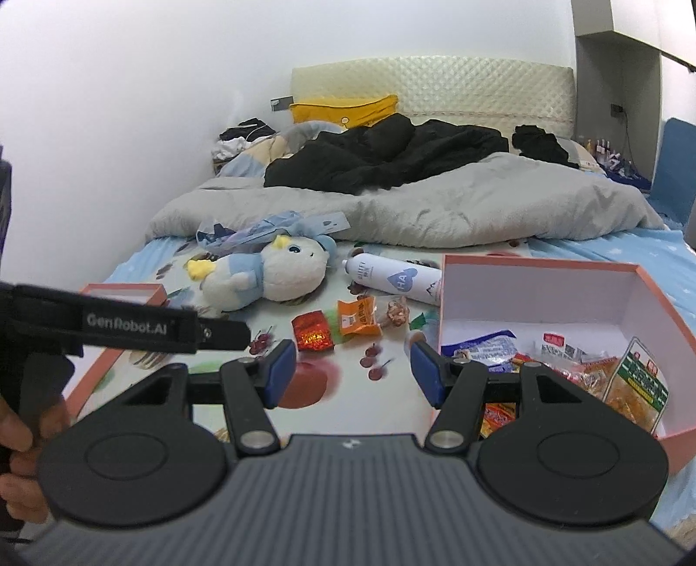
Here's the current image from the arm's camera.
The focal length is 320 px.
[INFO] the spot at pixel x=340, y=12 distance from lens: 158 centimeters
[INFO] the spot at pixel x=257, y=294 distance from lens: 54 centimeters
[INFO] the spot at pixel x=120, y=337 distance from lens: 10 centimeters
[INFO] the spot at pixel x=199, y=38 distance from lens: 142 centimeters
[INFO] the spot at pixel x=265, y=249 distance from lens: 56 centimeters
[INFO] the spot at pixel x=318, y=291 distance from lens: 60 centimeters
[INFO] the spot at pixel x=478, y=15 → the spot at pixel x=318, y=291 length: 196 centimeters
